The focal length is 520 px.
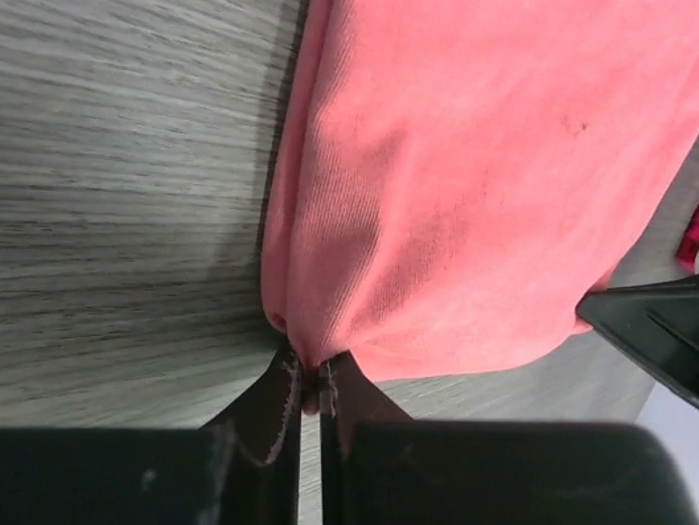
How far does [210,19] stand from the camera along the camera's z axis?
0.10 meters

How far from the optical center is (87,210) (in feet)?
0.32

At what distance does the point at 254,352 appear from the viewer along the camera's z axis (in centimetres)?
14.2

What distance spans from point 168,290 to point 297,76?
2.23 inches

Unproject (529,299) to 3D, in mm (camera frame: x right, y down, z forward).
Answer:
(81, 17, 238)

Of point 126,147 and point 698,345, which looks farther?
point 698,345

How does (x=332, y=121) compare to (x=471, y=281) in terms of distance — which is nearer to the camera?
(x=332, y=121)

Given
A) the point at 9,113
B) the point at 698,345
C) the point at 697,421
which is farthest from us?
the point at 697,421

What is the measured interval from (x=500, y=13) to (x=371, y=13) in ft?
0.16

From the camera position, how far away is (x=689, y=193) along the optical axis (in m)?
0.40

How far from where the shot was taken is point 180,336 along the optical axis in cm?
12.3

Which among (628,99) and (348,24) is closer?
(348,24)

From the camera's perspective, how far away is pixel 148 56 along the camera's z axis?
9.4 centimetres

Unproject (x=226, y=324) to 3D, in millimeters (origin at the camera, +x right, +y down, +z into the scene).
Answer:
(-32, 16, 131)

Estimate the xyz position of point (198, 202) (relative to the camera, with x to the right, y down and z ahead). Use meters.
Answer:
(-0.033, -0.013, 0.113)

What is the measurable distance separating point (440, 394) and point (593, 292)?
118mm

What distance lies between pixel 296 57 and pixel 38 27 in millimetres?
52

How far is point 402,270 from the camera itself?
0.515 ft

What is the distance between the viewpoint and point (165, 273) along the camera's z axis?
11.4 cm

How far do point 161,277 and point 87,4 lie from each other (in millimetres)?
54

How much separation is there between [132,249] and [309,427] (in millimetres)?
95

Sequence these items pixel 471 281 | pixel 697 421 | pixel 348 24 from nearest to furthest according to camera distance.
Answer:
pixel 348 24 → pixel 471 281 → pixel 697 421

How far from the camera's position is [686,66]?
24.6 centimetres
